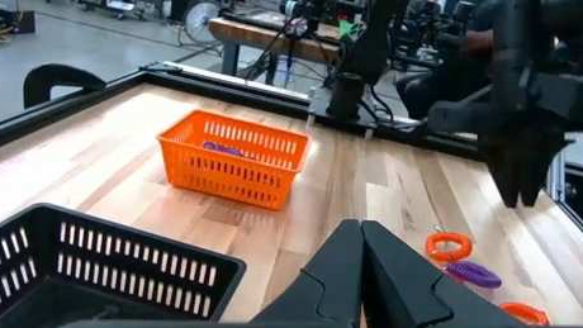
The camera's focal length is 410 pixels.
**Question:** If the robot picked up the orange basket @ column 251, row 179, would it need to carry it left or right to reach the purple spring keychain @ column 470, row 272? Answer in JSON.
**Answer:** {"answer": "right"}

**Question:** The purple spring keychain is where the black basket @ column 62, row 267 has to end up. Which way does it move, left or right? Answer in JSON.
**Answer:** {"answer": "right"}

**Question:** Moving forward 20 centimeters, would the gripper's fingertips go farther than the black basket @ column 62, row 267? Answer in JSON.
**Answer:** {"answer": true}

